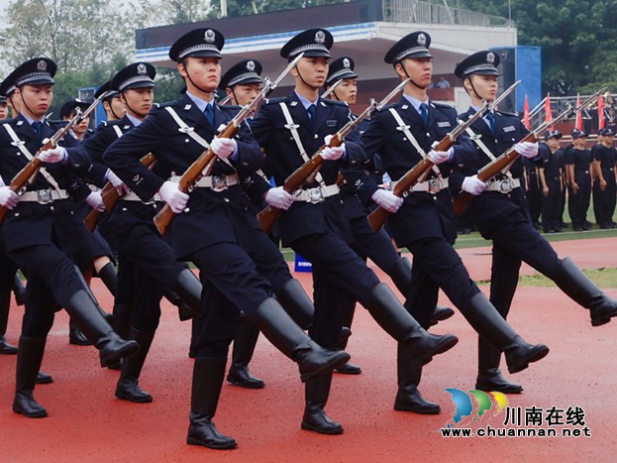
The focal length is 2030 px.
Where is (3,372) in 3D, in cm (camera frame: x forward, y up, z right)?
(1466, -101, -220)

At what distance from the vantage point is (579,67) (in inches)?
3050

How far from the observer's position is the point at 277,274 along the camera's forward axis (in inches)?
457

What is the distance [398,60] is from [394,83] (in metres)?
53.9

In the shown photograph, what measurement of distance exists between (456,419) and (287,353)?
162 centimetres

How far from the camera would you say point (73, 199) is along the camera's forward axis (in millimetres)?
13826

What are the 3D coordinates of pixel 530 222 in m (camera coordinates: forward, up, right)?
(12.62, 0.06, 1.38)

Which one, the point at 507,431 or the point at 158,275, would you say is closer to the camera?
the point at 507,431

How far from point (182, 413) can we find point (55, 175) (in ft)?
5.79

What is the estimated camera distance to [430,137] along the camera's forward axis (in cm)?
1222

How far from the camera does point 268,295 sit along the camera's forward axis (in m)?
10.2

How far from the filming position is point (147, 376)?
556 inches

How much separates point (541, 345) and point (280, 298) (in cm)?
173

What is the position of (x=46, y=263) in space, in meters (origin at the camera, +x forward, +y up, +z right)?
(11.71, -0.18, -1.51)

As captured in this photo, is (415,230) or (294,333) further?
(415,230)

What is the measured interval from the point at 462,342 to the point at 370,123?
13.4 ft

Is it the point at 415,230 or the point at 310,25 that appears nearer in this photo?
the point at 415,230

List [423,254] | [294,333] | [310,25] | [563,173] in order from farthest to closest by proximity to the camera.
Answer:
[310,25] → [563,173] → [423,254] → [294,333]

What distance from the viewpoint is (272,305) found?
33.0 ft

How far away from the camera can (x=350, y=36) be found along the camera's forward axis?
60.8 metres

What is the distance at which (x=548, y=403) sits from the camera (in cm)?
1189

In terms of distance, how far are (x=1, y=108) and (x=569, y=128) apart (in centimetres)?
4374

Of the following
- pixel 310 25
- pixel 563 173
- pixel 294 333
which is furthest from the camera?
pixel 310 25
